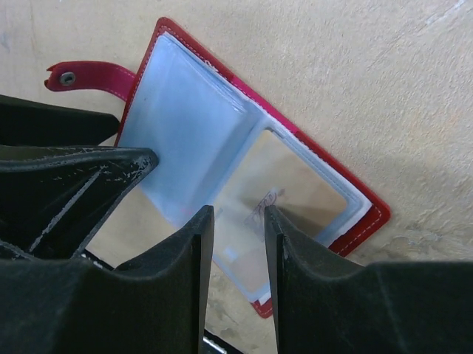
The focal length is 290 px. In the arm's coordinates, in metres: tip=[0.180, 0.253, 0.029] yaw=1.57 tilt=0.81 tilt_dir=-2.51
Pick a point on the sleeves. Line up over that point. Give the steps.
Sleeves: at (185, 133)
Where the gripper would land: (252, 203)
Gap right in the image ≈ -0.038 m
Gap up in the image ≈ 0.038 m
Image right, in the arm's axes = (cos(yaw), sin(yaw)) = (cos(1.57), sin(1.57)) = (0.001, 1.000)
Image up, in the arm's axes = (-sin(yaw), cos(yaw)) = (-1.000, 0.001)
Move = gap right · image right + gap up · image up = -0.038 · (0.001, 1.000) + 0.038 · (-1.000, 0.001) = (-0.038, -0.038) m
New position = tip + move = (0.180, 0.253) + (-0.038, -0.038) = (0.142, 0.215) m
Distance to move = √((-0.038)² + (-0.038)²) = 0.054 m
Already lined up (within 0.02 m)? 0.054 ≥ 0.02, so no
